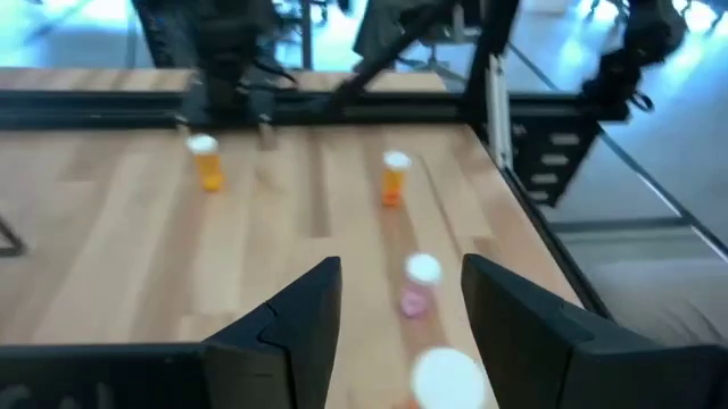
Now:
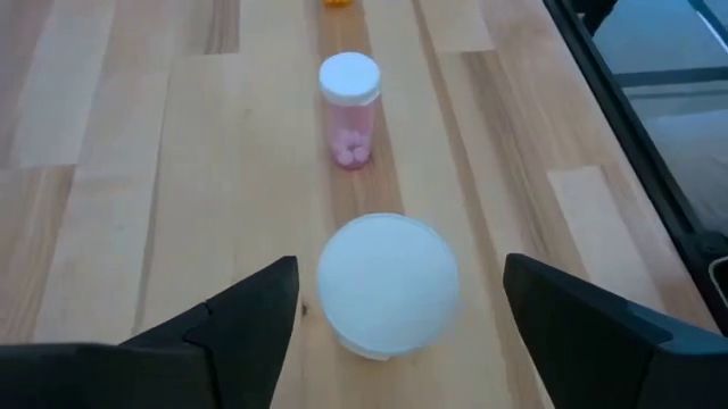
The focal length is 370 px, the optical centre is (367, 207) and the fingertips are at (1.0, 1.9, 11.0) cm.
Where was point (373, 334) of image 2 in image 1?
out of view
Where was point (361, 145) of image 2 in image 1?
[418, 303]
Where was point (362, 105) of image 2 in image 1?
[430, 285]
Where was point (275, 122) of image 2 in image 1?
[360, 284]
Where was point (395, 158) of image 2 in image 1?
[438, 309]
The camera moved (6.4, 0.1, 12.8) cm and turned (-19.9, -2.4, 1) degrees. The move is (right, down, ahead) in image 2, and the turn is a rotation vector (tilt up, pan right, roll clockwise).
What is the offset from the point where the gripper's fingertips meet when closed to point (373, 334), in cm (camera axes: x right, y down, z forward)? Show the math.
Same point in image 1: out of view, so can't triangulate
Estimated depth ~ 10.8 cm
Right of the camera = (x - centre x) * depth / focal length = (373 - 367) * 10.8 / 370 = 0.2 cm
Down from the camera = (y - centre y) * depth / focal length = (334 - 207) * 10.8 / 370 = 3.7 cm
Offset = (right, down, depth) - fingertips = (0.2, 3.7, 10.8) - (1.0, 1.9, 11.0) = (-0.8, 1.8, -0.2) cm
Between the fingers? maybe
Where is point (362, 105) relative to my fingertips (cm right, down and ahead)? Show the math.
Same point in image 1: (430, 285)
Lens distortion: small
With the camera's turn undone = (430, 285) rotated by (19.9, 2.4, -1) degrees = (446, 154)
Shift in x = 446 - 362 = 84 px
Pixels from centre = 446 - 367 = 79 px
Depth = (focal length * move right - pixels from centre * move ahead) / shift = (370 * 6.4 - 79 * 12.8) / 84 = (2368 - 1011.2) / 84 = 1356.8 / 84 = 16.2 cm
Right of the camera = (x - centre x) * depth / focal length = (362 - 367) * 16.2 / 370 = -0.2 cm
Down from the camera = (y - centre y) * depth / focal length = (105 - 207) * 16.2 / 370 = -4.5 cm
Offset = (right, down, depth) - fingertips = (-0.2, -4.5, 16.2) - (1.0, 1.9, 11.0) = (-1.2, -6.4, 5.2) cm
Between the fingers? no
